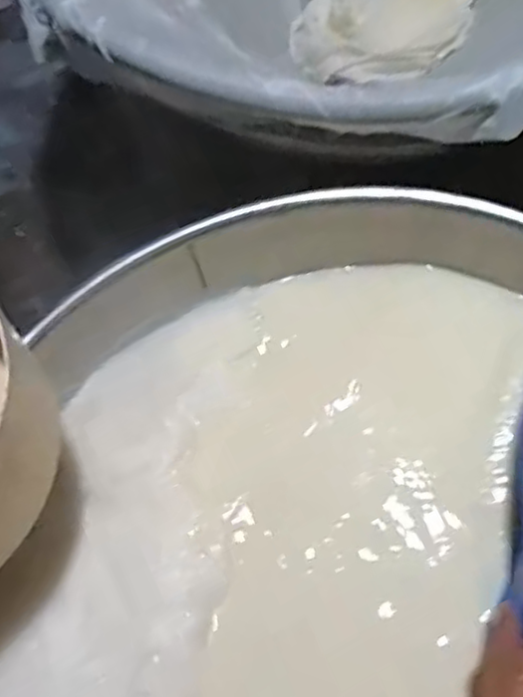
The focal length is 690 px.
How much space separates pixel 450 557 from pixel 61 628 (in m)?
0.381

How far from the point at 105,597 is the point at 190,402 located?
0.209 metres

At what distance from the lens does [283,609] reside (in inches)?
27.24

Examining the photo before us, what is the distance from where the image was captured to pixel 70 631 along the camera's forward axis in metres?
0.694

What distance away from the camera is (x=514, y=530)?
2.188 feet

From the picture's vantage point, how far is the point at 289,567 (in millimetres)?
711

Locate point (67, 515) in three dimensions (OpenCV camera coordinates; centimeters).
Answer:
(-17.9, 15.7, 69.4)

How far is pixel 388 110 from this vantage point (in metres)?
0.614

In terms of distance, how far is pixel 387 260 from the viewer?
2.636 feet

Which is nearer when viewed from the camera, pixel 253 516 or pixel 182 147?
pixel 253 516

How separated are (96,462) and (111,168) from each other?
1.260m

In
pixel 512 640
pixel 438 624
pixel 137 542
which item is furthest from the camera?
pixel 137 542

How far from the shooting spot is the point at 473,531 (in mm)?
688

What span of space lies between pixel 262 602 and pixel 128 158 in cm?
141.9

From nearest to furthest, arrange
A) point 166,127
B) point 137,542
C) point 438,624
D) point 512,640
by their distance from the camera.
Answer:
point 512,640 < point 438,624 < point 137,542 < point 166,127

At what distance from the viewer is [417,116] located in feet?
2.012

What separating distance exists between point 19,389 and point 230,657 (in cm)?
33.7

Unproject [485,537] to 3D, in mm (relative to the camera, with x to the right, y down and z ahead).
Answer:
(228, 191, 680)

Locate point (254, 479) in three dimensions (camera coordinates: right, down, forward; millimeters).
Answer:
(-4, 138, 745)

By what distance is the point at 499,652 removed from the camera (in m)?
0.563

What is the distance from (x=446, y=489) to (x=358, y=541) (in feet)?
0.352

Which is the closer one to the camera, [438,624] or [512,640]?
[512,640]
